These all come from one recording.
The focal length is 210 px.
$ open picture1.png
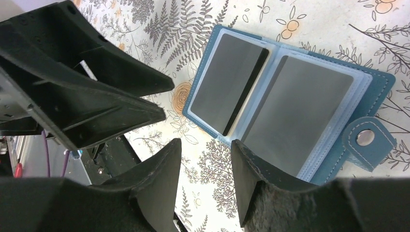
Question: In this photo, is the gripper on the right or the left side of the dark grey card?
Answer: Left

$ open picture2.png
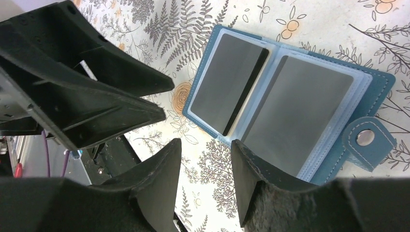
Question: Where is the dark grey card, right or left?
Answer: Right

